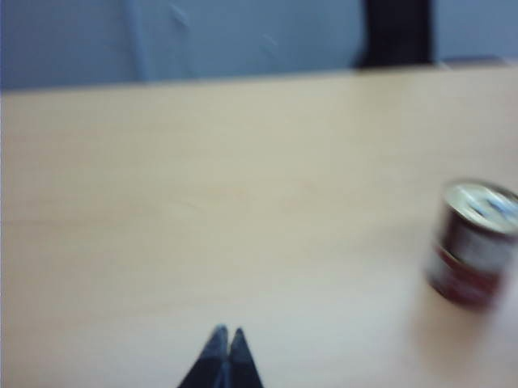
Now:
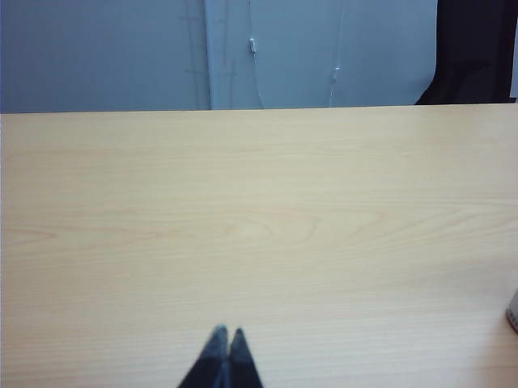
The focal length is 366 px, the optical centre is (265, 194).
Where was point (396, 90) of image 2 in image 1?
[330, 60]
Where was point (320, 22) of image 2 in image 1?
out of view
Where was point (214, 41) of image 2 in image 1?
[139, 13]
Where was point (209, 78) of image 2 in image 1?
[136, 53]
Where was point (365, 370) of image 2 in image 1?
[295, 345]
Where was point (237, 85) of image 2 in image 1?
[168, 59]
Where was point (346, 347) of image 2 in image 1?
[276, 325]
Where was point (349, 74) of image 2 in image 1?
[283, 45]
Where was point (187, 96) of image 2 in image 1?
[114, 74]
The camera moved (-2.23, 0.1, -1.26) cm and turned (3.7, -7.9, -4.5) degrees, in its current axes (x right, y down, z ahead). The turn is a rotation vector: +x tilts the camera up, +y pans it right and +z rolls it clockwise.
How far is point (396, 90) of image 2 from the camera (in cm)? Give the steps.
In image 1: (330, 60)
Lens distortion: small
Corrected for the turn = (330, 60) rotated by (-3.7, 7.9, 4.5) degrees = (391, 89)
Disparity in x = 391 - 396 = -5 px, too small to triangulate
Estimated depth ≈ 198.4 cm
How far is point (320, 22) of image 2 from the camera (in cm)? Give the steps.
In image 1: out of view, so can't triangulate
Estimated depth ≈ 176.9 cm
